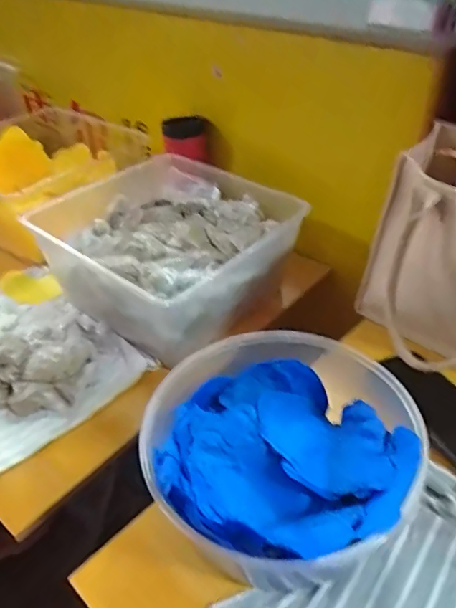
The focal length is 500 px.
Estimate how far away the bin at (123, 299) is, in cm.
73.4
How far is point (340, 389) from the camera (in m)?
0.391
